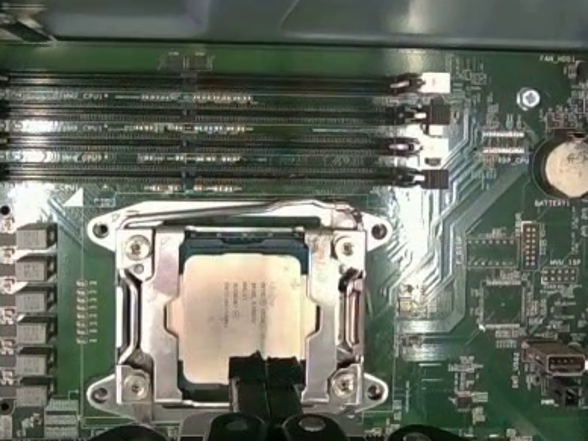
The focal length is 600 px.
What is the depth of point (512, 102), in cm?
21.1
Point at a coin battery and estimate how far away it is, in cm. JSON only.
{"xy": [562, 165], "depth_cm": 20.6}
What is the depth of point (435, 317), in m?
0.211
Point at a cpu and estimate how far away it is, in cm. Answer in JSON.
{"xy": [237, 312], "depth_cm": 19.9}
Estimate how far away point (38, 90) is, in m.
0.199
